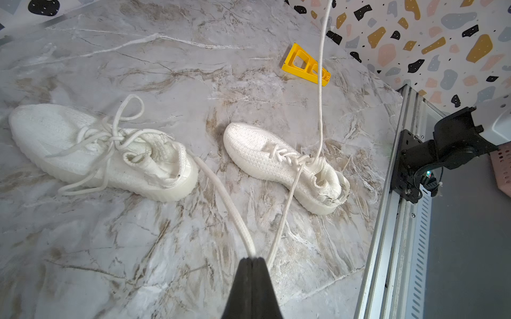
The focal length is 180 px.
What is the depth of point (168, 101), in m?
0.331
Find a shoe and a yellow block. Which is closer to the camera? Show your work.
Shoe: pixel (261, 154), depth ≈ 30.0 cm
Yellow block: pixel (307, 73), depth ≈ 45.8 cm
Depths: 30.0 < 45.8
Closer: shoe
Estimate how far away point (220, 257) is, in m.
0.268
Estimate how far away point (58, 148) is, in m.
0.227
